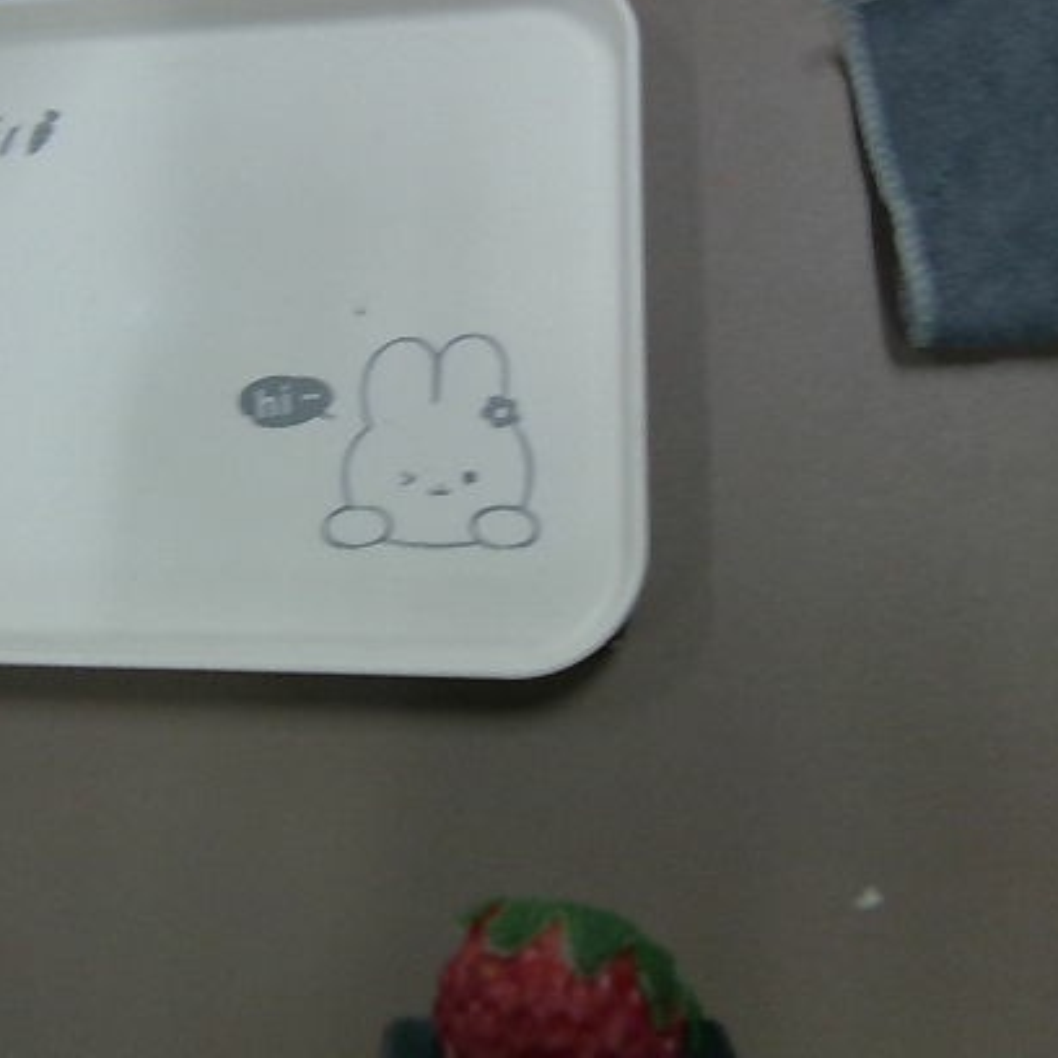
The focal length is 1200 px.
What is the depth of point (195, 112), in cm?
38.7
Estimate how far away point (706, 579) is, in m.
0.312
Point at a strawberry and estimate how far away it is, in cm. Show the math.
Pixel: (548, 978)
Endpoints: (442, 978), (678, 978)
Size in pixels = 678 − 442 = 236 px
Physical size ≈ 3.7 cm
Distance = focal length × physical size / size in pixels = 1200 × 3.7 / 236 = 18.8 cm
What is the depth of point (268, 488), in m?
0.341
